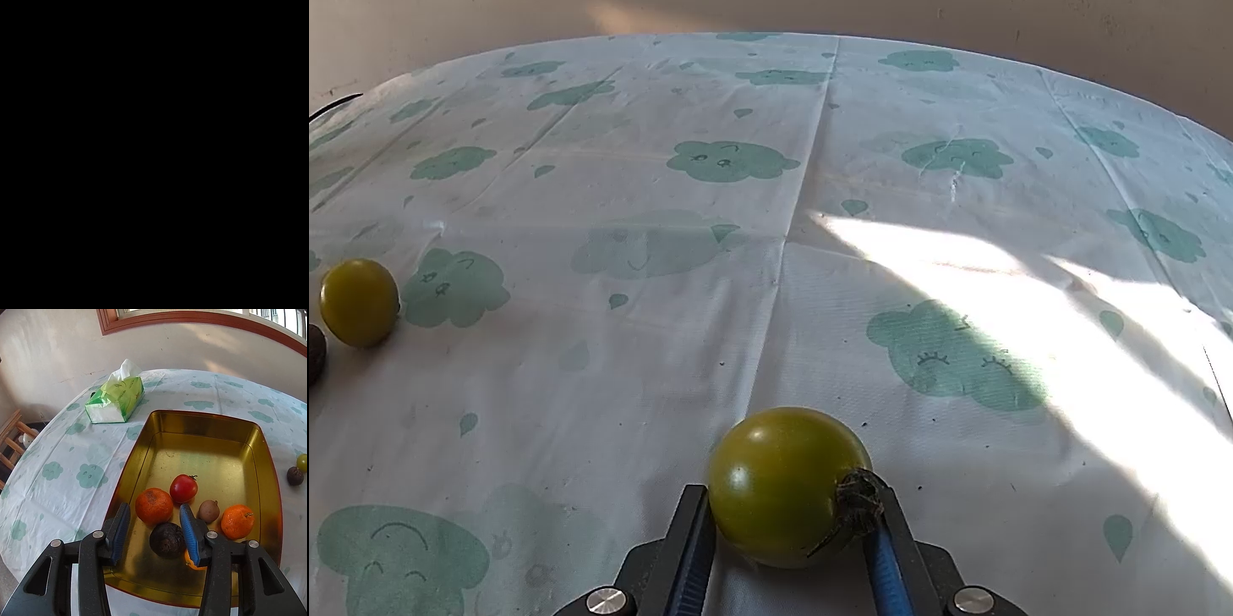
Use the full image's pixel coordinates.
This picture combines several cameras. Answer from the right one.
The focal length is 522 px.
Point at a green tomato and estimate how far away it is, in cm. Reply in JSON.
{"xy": [781, 484], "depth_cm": 10.2}
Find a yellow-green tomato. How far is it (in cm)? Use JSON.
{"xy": [360, 302], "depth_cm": 14.7}
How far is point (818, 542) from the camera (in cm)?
10.3
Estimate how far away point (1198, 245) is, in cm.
21.7
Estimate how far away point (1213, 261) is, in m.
0.21
